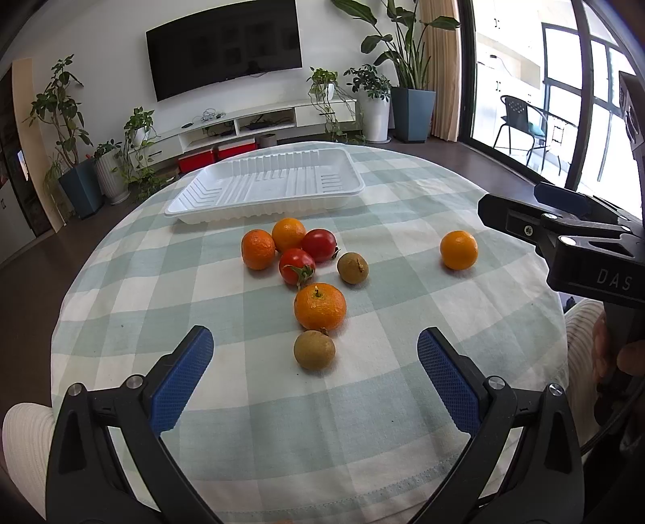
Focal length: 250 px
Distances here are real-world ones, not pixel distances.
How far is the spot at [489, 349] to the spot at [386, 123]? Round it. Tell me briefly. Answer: 229 centimetres or so.
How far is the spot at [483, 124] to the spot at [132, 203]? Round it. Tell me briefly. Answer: 361 centimetres or so.
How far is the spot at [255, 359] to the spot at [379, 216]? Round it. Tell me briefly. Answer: 21 centimetres or so.
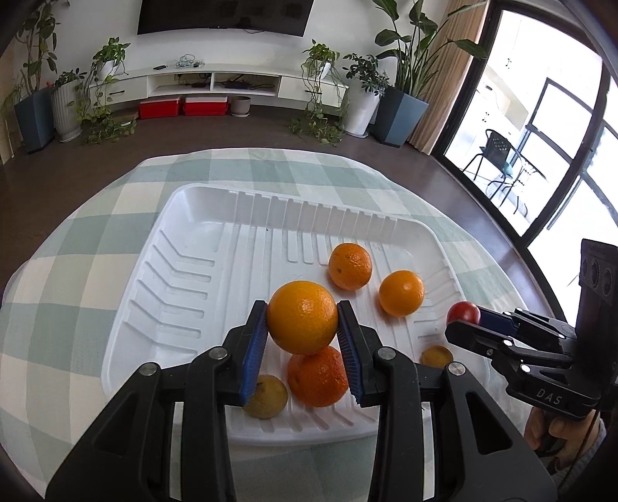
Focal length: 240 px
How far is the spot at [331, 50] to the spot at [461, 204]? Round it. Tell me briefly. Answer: 169 centimetres or so.
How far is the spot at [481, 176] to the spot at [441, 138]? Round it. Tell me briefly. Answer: 63 centimetres or so.
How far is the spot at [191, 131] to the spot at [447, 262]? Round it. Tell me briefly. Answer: 166 centimetres or so.
